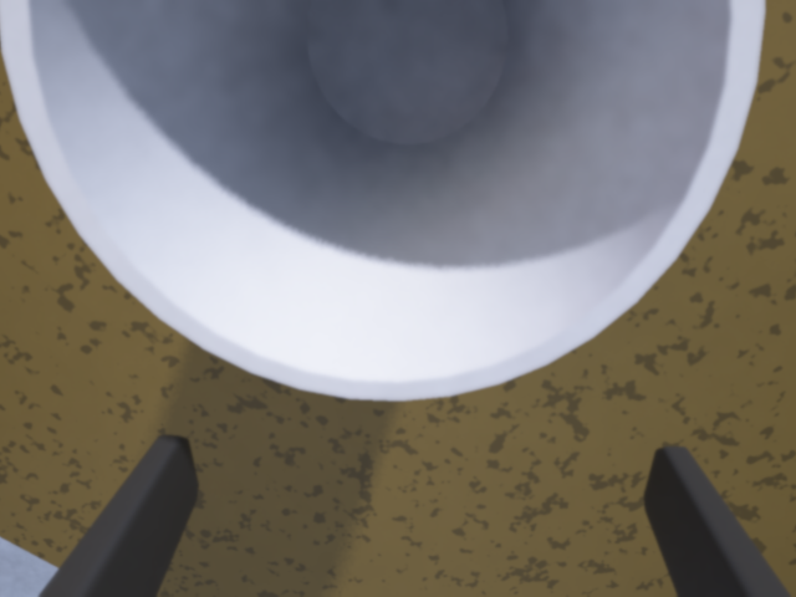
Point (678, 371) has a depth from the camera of 17.9 centimeters.
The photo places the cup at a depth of 13.1 centimeters.
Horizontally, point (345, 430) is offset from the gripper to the left.
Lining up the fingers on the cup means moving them 0.9 centimeters to the left and 4.0 centimeters up.
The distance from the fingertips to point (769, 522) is 16.8 centimeters.
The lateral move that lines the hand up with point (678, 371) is 7.8 centimeters to the right.
